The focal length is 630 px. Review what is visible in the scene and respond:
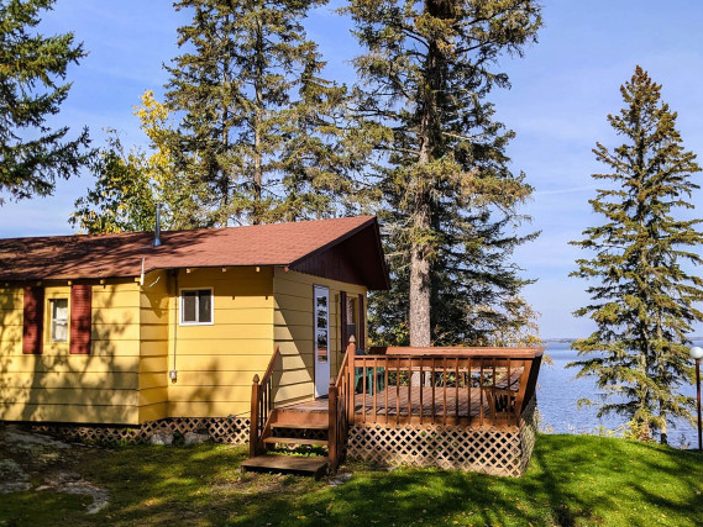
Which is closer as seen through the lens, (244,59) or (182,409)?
(182,409)

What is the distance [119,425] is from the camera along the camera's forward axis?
12.6m

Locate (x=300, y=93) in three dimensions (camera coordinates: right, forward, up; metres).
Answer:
(-2.24, 27.84, 7.46)

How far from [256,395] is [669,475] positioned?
25.0 ft

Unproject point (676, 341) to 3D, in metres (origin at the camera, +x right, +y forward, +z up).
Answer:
(11.31, 22.98, -2.73)

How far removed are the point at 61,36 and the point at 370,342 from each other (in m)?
17.3

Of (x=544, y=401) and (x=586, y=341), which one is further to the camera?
(x=544, y=401)

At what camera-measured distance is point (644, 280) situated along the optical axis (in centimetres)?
2256

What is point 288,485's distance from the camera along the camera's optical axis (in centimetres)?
971

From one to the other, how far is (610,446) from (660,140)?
1368 cm

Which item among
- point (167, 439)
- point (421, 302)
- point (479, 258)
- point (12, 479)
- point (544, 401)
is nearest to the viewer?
point (12, 479)

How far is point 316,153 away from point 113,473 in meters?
17.7

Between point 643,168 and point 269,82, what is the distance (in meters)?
15.0

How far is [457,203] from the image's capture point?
22675mm

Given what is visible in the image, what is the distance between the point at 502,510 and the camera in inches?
349

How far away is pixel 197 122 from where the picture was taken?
1074 inches

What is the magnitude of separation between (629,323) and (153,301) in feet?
56.1

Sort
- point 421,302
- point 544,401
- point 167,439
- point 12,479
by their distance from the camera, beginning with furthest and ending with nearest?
point 544,401 > point 421,302 > point 167,439 > point 12,479

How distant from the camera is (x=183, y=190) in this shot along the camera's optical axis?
26.6m

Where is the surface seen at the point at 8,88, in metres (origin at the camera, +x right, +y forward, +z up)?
(-7.17, 12.83, 3.67)

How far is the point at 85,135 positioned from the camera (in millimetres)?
13502

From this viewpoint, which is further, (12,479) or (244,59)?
(244,59)

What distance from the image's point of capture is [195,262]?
12411mm
